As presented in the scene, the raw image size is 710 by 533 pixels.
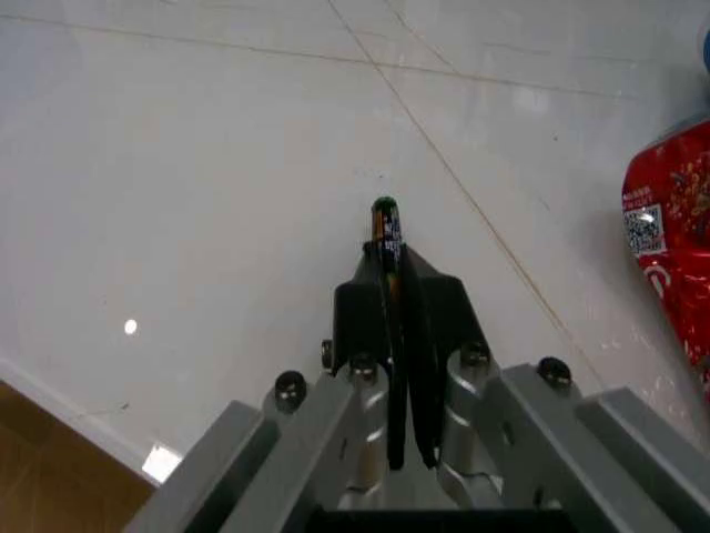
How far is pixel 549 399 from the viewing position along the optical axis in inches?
2.89

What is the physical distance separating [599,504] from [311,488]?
48 millimetres

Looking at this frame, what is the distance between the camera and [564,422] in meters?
0.069

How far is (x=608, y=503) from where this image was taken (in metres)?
0.057

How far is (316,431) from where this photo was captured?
7.2 centimetres

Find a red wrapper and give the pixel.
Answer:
[671, 233]

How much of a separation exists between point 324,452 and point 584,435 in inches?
1.90

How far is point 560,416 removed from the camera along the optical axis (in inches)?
2.75

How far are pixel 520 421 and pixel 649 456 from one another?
2.1 cm

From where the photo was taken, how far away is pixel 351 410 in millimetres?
79

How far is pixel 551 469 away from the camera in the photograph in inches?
2.60

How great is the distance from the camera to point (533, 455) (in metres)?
0.071

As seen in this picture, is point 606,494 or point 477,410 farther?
point 477,410

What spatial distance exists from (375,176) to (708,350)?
0.158 meters

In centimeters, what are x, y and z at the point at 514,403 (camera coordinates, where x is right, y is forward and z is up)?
(3.4, 7.6, -2.1)

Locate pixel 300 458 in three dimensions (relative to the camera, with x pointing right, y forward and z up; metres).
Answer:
(-0.009, 0.067, -0.026)
